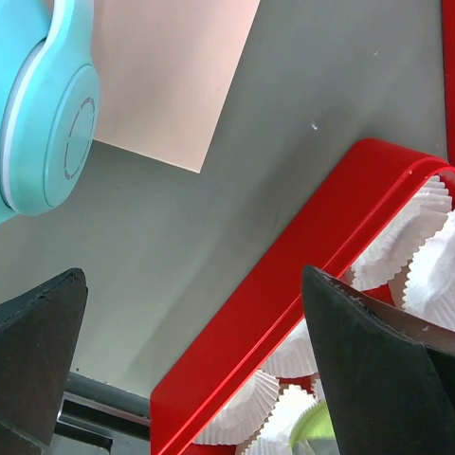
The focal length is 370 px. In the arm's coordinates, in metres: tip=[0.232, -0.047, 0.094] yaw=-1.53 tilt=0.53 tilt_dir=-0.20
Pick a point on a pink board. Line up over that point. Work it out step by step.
Pink board: pixel (166, 76)
Spot straight below the gripper: (174, 211)
Error right in the picture ≈ -0.004 m
Error up in the picture ≈ 0.076 m
Picture right, in the arm's axes = (cos(yaw), sin(yaw)) = (cos(-1.53), sin(-1.53)) = (0.041, -0.999)
Picture up, in the arm's axes = (-sin(yaw), cos(yaw)) = (0.999, 0.041)
Move = error right × picture right + error up × picture up = -0.004 × (0.041, -0.999) + 0.076 × (0.999, 0.041) = (0.076, 0.007) m
Target = tip + move = (0.232, -0.047) + (0.076, 0.007) = (0.308, -0.040) m
Distance to move = √(0.076² + 0.007²) = 0.076 m
Already lined up (within 0.02 m)? 0.076 ≥ 0.02, so no
